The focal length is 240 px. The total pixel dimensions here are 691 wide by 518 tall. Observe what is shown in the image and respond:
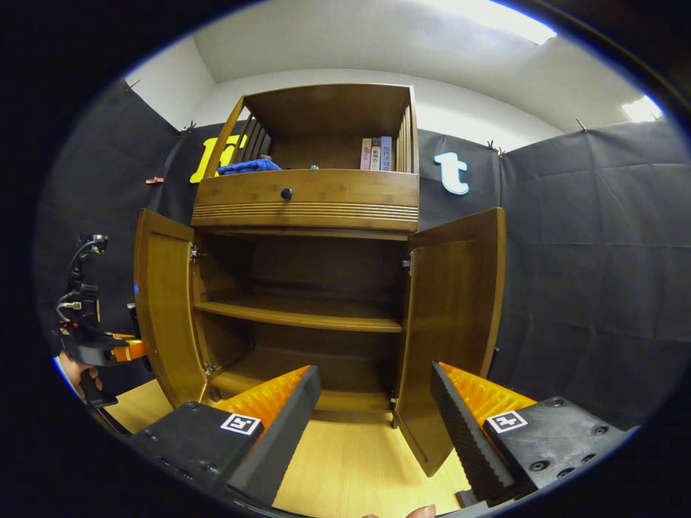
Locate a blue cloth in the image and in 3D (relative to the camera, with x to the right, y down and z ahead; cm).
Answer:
(249, 167), at (-26.1, -27.4, 53.0)

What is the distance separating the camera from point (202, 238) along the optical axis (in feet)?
1.822

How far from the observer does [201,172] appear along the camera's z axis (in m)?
0.908

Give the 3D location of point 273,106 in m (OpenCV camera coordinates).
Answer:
(-0.281, -0.617, 0.628)

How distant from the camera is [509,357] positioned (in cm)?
82.3

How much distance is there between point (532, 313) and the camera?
0.756m

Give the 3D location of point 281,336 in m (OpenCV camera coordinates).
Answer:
(-0.273, 0.361, 0.885)

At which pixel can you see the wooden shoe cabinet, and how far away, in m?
[307,201], 0.477 m

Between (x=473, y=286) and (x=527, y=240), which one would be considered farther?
(x=527, y=240)

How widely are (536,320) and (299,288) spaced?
104.4cm

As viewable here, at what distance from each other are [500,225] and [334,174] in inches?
15.10

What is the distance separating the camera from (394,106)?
24.19 inches

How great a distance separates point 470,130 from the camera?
1051 mm

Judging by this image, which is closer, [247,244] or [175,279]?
[175,279]

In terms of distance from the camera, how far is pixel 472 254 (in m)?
0.237

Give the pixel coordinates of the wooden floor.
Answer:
[357,460]

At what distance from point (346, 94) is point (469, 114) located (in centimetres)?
105.9

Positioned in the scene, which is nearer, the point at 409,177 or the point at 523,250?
the point at 409,177

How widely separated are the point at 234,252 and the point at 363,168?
1.781 feet

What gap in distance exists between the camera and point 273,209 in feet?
1.580
